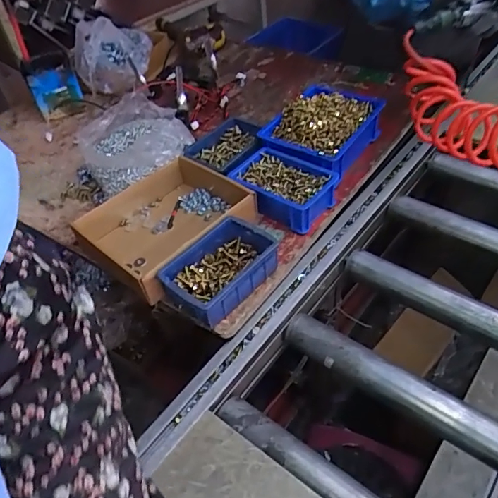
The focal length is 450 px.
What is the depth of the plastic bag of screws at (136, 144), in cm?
79.8
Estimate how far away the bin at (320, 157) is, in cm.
79.3
